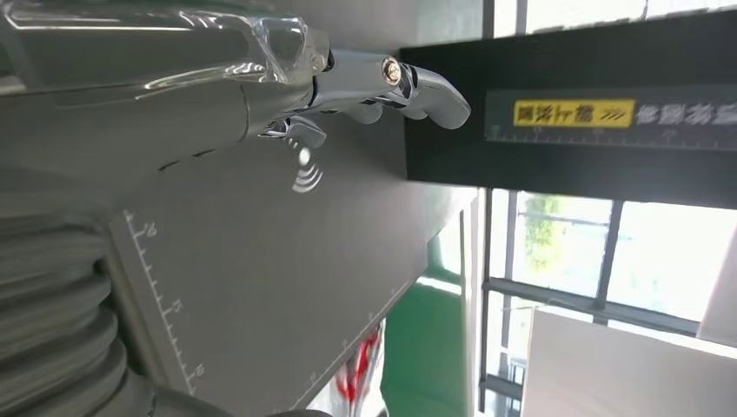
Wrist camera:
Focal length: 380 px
the spot at (414, 60) depth from viewpoint: 396 millimeters
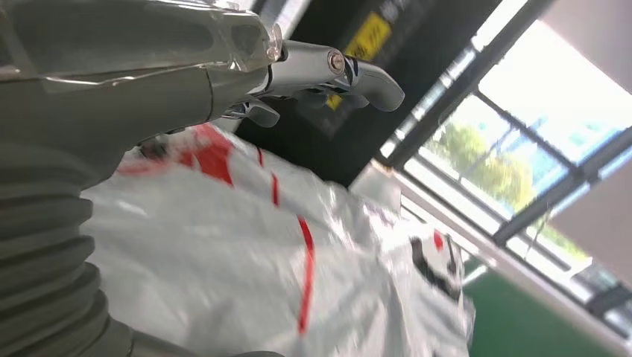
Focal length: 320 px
the spot at (300, 107) depth from viewpoint: 344 millimeters
